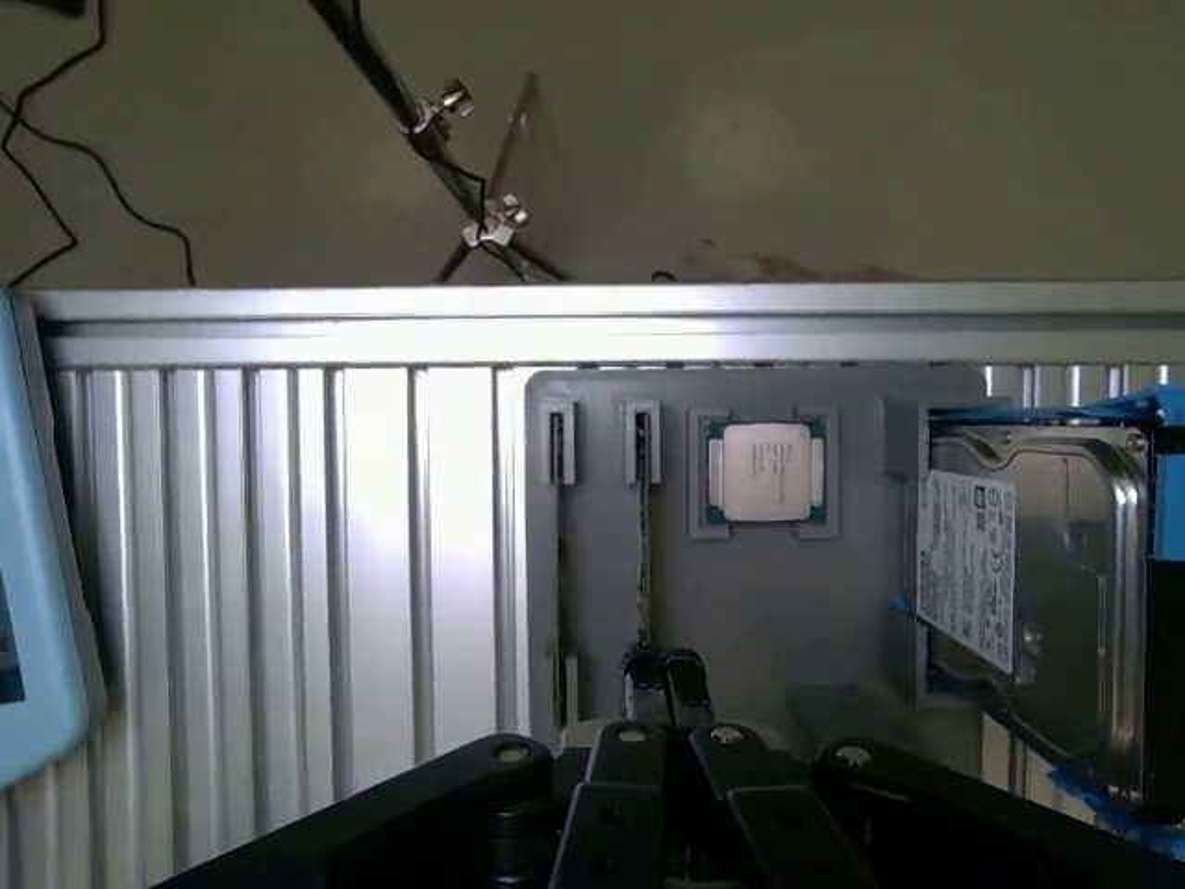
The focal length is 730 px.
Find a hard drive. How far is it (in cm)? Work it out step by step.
Pixel: (1039, 606)
Opposite edges: (1028, 427), (1051, 762)
Size in pixels = sqrt((1051 - 1028)^2 + (762 - 427)^2) = 336 px
Physical size: about 10.0 cm
Distance = focal length * physical size / size in pixels = 730 * 10.0 / 336 = 21.7 cm
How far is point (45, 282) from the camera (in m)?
1.173
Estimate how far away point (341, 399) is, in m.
0.340
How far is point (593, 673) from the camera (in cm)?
33.0
